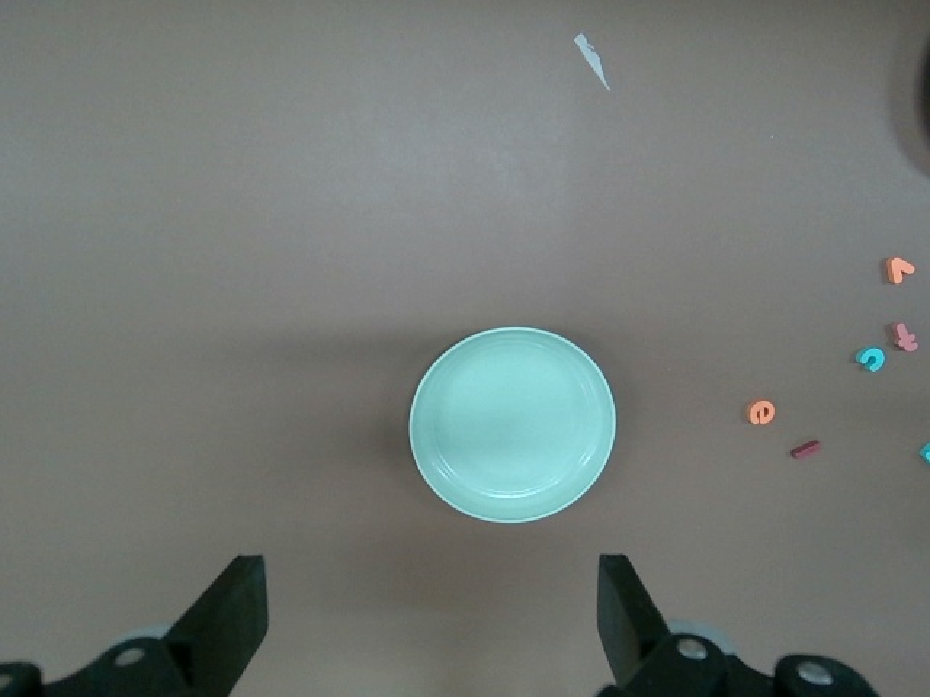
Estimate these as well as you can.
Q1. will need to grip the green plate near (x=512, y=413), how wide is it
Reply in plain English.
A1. The width across the green plate near (x=512, y=413) works out to 20 centimetres.

